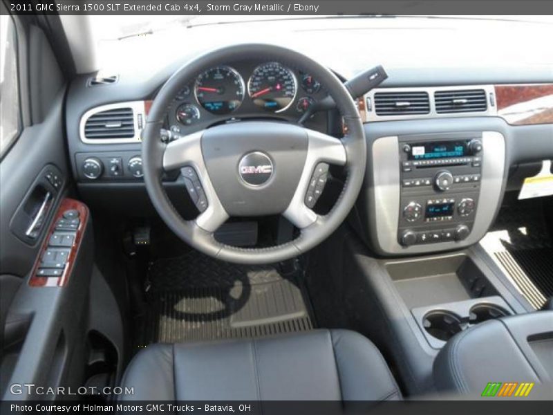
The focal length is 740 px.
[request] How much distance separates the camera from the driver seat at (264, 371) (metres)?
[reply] 1.4 metres
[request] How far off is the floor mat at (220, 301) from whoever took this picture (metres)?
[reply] 2.0 metres
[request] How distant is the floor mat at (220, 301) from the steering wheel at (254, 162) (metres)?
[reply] 0.7 metres
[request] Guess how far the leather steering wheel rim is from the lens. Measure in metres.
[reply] 1.4 metres
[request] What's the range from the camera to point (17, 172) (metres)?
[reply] 1.3 metres
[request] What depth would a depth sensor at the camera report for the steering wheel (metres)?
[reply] 1.4 metres
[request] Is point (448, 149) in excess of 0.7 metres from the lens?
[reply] yes
